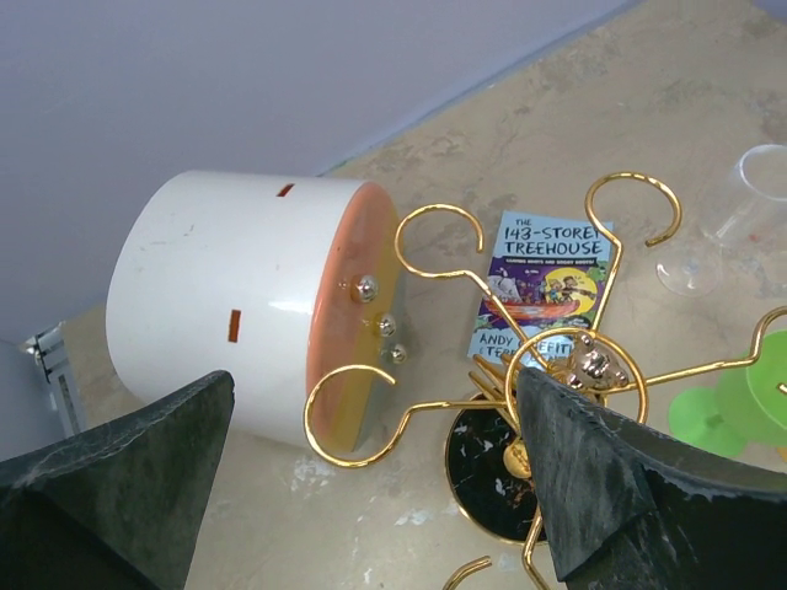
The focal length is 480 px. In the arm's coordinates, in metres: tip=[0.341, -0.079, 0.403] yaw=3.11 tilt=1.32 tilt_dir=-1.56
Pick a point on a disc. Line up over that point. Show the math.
Disc: at (498, 500)
Spot straight below the gripper: (439, 497)
Gap right in the image ≈ 0.058 m
Gap up in the image ≈ -0.005 m
Image right, in the arm's axes = (cos(yaw), sin(yaw)) = (cos(3.11), sin(3.11)) = (-1.000, 0.032)
Image up, in the arm's axes = (-sin(yaw), cos(yaw)) = (-0.032, -1.000)
Move = gap right · image right + gap up · image up = 0.058 · (-1.000, 0.032) + (-0.005) · (-0.032, -1.000) = (-0.058, 0.007) m
New position = tip + move = (0.341, -0.079) + (-0.058, 0.007) = (0.283, -0.072) m
Distance to move = √((-0.058)² + 0.007²) = 0.058 m
Lined up already (within 0.02 m)? 0.058 ≥ 0.02, so no
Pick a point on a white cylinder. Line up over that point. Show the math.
White cylinder: at (230, 264)
Spot straight below the gripper: (439, 497)
Gap right in the image ≈ -0.127 m
Gap up in the image ≈ 0.129 m
Image right, in the arm's axes = (cos(yaw), sin(yaw)) = (cos(3.11), sin(3.11)) = (-1.000, 0.032)
Image up, in the arm's axes = (-sin(yaw), cos(yaw)) = (-0.032, -1.000)
Move = gap right · image right + gap up · image up = -0.127 · (-1.000, 0.032) + 0.129 · (-0.032, -1.000) = (0.123, -0.133) m
New position = tip + move = (0.341, -0.079) + (0.123, -0.133) = (0.464, -0.212) m
Distance to move = √(0.123² + (-0.133)²) = 0.181 m
Lined up already (within 0.02 m)? 0.181 ≥ 0.02, so no
